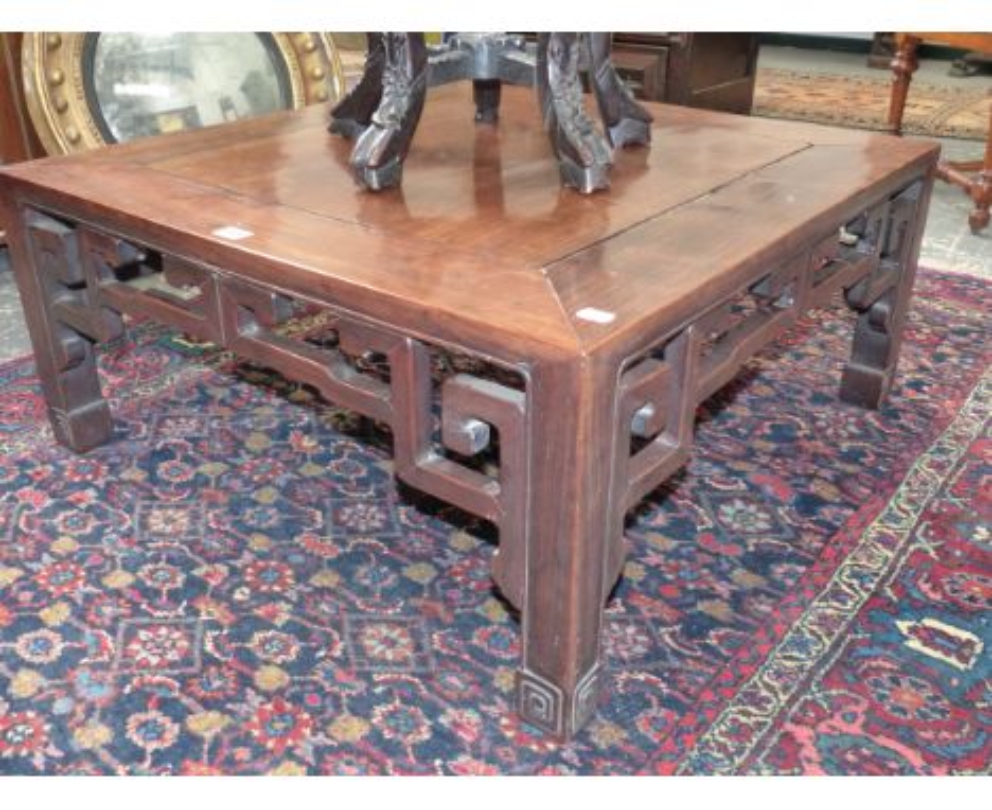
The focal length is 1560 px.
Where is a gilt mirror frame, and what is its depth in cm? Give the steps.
Pixel: (81, 104)
Edge pixels: (26, 92), (340, 66)
Size in pixels = √((340 − 26)² + (92 − 66)²) = 315 px
Real size ≈ 70.4 cm
Depth = focal length × real size / size in pixels = 1560 × 70.4 / 315 = 348.6 cm
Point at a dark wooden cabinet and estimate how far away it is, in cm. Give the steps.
Pixel: (689, 68)
Edge pixels: (613, 58), (753, 77)
Size in pixels = √((753 − 613)² + (77 − 58)²) = 141 px
Real size ≈ 42.3 cm
Depth = focal length × real size / size in pixels = 1560 × 42.3 / 141 = 468.0 cm
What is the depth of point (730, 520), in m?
2.617
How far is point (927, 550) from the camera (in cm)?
253.9
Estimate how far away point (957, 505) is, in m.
2.665
